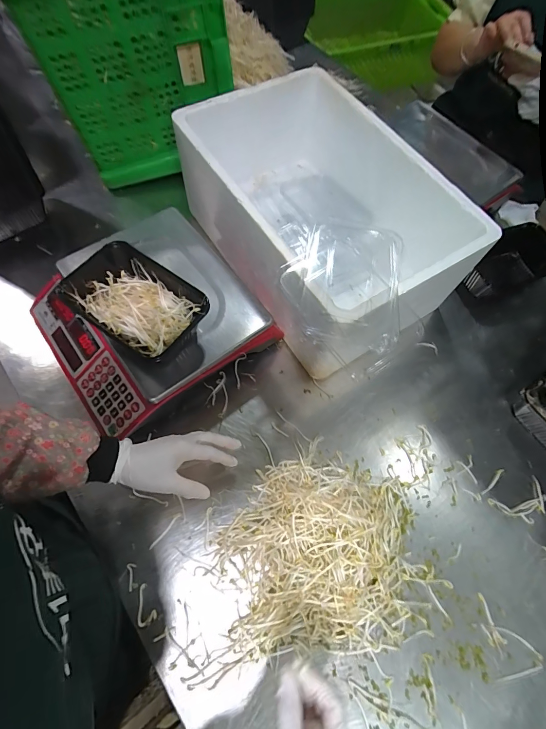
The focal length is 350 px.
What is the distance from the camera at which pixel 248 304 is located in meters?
0.543

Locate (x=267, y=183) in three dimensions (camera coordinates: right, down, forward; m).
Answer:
(-0.011, -0.396, 0.766)

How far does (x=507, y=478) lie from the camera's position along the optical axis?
56.0 cm

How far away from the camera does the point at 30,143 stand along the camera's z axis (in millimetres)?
966

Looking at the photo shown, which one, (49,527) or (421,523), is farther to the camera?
(421,523)

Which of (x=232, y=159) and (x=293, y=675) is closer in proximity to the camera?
(x=293, y=675)

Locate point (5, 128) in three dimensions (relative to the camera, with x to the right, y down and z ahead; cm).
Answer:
(-45.1, -39.8, 58.8)

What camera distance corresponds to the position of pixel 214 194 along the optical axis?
615 millimetres

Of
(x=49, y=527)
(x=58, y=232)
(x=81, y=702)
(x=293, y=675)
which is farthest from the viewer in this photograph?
(x=58, y=232)

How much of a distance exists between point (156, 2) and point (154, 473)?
2.327 feet

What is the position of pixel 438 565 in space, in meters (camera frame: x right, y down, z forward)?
(0.240, 0.291, 0.504)

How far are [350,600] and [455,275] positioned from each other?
0.501 metres

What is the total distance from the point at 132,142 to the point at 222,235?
0.939ft

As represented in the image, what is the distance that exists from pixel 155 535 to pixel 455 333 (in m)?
0.627

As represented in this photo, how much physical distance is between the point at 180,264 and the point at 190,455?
12.58 inches

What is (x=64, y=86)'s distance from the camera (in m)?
0.591

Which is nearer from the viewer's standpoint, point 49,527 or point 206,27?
point 49,527

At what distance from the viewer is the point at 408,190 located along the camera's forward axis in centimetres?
60.6

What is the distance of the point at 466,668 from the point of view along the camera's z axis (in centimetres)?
45.9

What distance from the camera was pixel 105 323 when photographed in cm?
46.1

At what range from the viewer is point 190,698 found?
1.418ft

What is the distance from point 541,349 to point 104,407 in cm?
80.5

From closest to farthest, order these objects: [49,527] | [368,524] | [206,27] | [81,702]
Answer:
[81,702]
[49,527]
[368,524]
[206,27]
